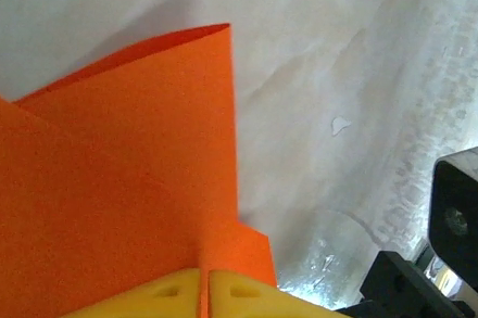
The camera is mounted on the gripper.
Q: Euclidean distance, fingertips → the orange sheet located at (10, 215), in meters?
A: 0.052
